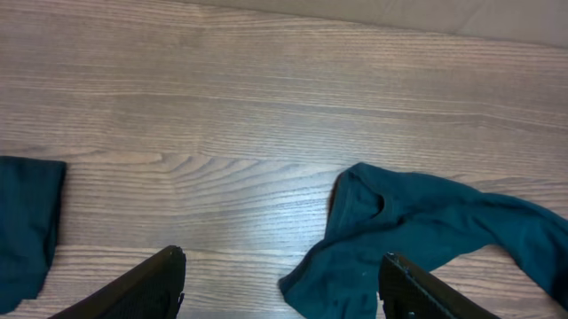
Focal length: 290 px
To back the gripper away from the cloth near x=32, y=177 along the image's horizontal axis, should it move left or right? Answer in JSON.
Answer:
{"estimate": "right"}
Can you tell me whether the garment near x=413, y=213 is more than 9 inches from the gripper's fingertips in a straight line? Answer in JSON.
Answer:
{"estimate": true}
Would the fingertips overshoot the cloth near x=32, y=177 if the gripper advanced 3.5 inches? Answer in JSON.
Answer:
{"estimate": false}
